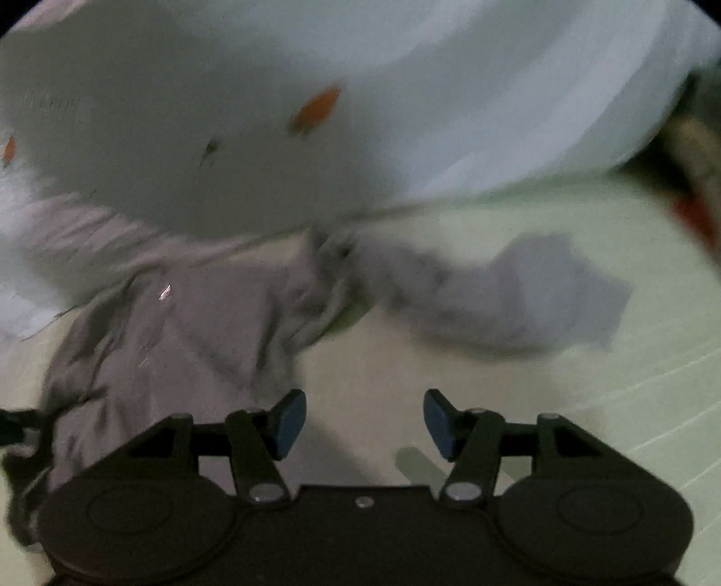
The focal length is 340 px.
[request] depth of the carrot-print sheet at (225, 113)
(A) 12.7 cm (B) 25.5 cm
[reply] B
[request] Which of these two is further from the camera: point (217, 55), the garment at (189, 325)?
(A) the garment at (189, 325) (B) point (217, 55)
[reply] A
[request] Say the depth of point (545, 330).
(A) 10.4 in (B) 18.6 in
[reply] A
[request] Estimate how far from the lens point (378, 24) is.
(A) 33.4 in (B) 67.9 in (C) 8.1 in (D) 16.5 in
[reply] C
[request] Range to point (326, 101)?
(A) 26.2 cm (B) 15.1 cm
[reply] A
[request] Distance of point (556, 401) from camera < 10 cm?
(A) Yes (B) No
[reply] B
